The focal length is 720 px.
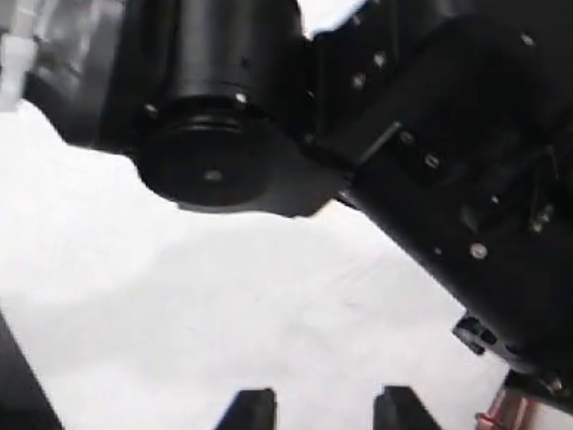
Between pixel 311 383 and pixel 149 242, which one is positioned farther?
pixel 149 242

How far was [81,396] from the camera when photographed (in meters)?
0.496

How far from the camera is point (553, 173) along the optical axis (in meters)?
0.227

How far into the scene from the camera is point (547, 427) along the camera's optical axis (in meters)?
0.414

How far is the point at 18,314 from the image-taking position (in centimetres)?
54.1

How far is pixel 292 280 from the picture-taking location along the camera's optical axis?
1.637 feet

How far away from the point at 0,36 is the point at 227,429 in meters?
0.184

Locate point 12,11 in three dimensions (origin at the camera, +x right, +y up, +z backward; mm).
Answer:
(-88, 66, -240)

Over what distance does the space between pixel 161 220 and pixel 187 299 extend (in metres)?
0.072

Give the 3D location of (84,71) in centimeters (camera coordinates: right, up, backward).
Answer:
(-6.1, 4.3, -22.4)

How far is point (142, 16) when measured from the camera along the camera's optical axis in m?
0.223

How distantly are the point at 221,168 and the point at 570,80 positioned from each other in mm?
108

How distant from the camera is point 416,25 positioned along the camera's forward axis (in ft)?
0.639

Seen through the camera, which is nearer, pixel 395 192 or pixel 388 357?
pixel 395 192

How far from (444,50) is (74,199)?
0.441 metres

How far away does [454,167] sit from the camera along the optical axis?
0.230 metres

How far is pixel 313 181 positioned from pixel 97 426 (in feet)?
1.022

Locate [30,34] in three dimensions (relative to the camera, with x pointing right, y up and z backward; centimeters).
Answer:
(-8.2, 5.8, -24.0)

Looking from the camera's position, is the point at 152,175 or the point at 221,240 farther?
the point at 221,240

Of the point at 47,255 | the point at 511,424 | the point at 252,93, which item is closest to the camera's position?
the point at 252,93

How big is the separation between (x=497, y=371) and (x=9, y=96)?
1.050 feet

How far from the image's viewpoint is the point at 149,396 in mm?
484

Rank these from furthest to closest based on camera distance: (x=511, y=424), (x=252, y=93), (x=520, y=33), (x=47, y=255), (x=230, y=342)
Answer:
1. (x=47, y=255)
2. (x=230, y=342)
3. (x=511, y=424)
4. (x=252, y=93)
5. (x=520, y=33)
